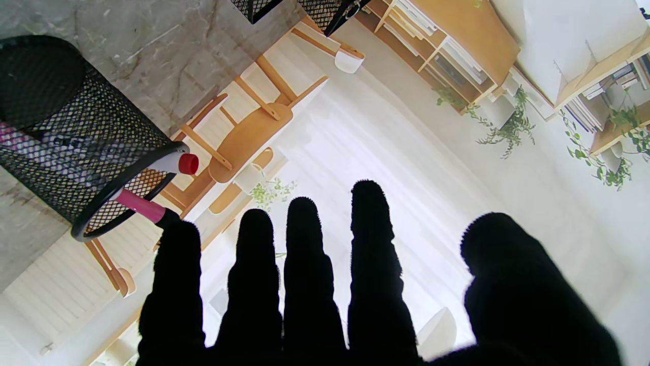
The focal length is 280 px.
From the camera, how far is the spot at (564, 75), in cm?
roughly 62.1 cm
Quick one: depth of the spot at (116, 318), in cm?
roughly 44.1 cm
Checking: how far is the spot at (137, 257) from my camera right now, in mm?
roughly 456 mm
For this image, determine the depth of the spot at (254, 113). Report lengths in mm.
roughly 479 mm
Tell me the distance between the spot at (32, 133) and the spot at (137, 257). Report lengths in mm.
roughly 352 mm
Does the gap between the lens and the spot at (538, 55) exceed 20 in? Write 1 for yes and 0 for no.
1
